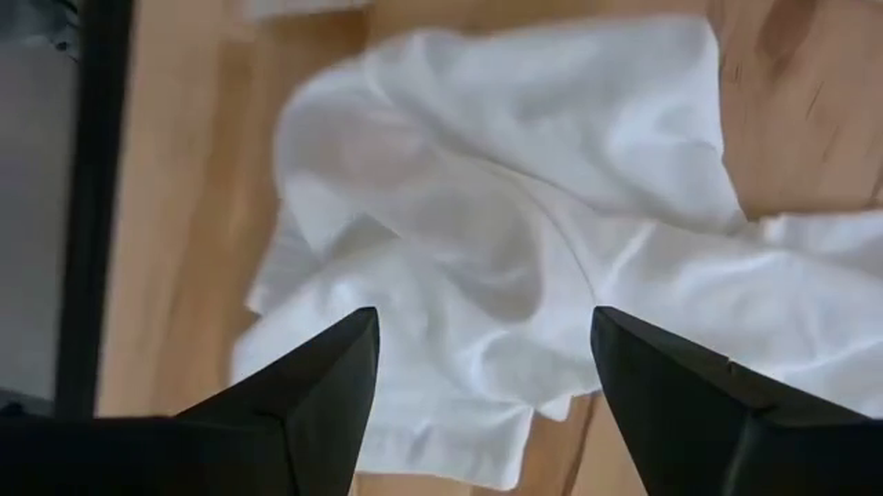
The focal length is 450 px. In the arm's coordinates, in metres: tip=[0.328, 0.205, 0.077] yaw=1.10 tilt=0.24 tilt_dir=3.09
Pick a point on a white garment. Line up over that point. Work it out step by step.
White garment: pixel (524, 236)
Going straight down, the gripper lands at: (486, 267)
Offset right in the image ≈ 0.016 m
Offset up in the image ≈ 0.014 m
Image right, in the arm's axes = (cos(yaw), sin(yaw)) = (cos(1.10), sin(1.10)) = (0.454, 0.891)
Image up, in the arm's axes = (-sin(yaw), cos(yaw)) = (-0.891, 0.454)
Move = offset right × image right + offset up × image up = 0.016 × (0.454, 0.891) + 0.014 × (-0.891, 0.454) = (-0.005, 0.021) m
New position = tip + move = (0.328, 0.205) + (-0.005, 0.021) = (0.323, 0.226) m
Distance to move = √((-0.005)² + 0.021²) = 0.022 m
Already lined up (within 0.02 m)? 0.022 ≥ 0.02, so no
